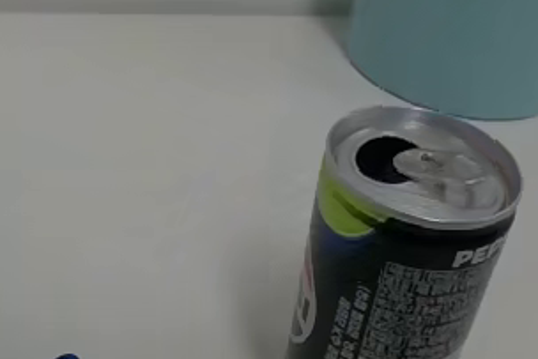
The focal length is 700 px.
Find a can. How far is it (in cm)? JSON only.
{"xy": [406, 234], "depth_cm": 16.3}
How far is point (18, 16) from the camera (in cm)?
43.3
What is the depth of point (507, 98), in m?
0.420
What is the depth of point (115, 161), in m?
0.332
